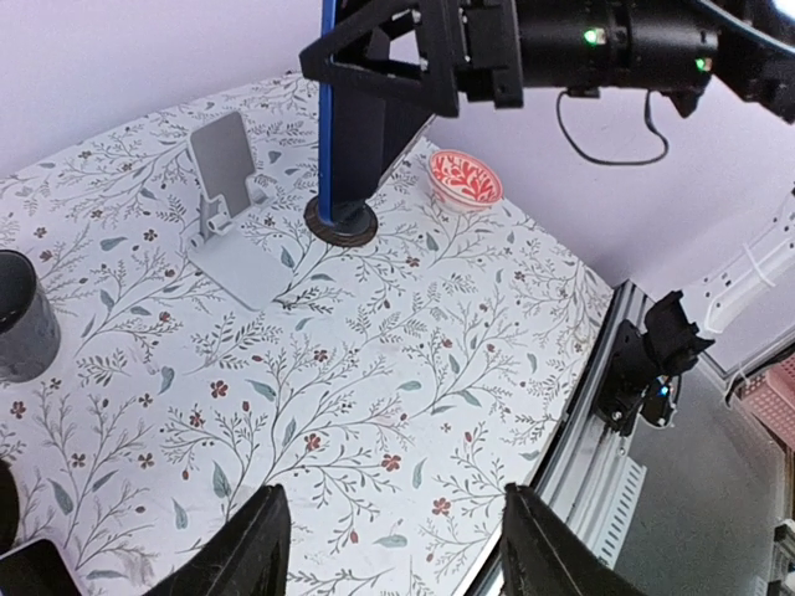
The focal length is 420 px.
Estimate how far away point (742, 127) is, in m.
0.45
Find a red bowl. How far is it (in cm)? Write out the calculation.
Position in the image: (462, 174)
Endpoints: (429, 159), (501, 198)
Apparent size = sqrt((501 - 429)^2 + (198 - 159)^2) = 82 px
True size: about 11.8 cm
Distance = focal length * true size / apparent size = 420 * 11.8 / 82 = 60.4 cm
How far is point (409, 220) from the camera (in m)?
0.57
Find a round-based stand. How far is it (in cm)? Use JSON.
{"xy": [357, 230], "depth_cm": 51.1}
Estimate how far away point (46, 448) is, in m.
0.26
